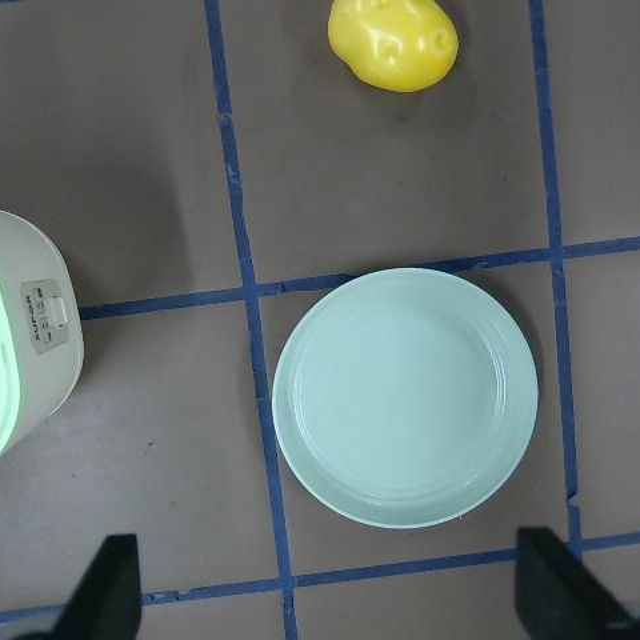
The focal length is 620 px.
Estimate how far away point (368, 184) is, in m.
0.470
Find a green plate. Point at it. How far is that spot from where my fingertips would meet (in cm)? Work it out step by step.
Where the fingertips would meet: at (324, 547), depth ~ 16.0 cm
Green plate: at (406, 392), depth ~ 48.2 cm
Forward = object depth - fingertip depth = 48.2 - 16.0 = 32.2 cm
Right of the fingertips ~ 8.6 cm
Down from the fingertips ~ 0.0 cm
Distance = sqrt(forward**2 + right**2 + down**2) = sqrt(32.2**2 + 8.6**2 + 0.0**2) = 33.3 cm
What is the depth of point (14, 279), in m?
0.343
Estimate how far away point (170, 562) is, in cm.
50.2
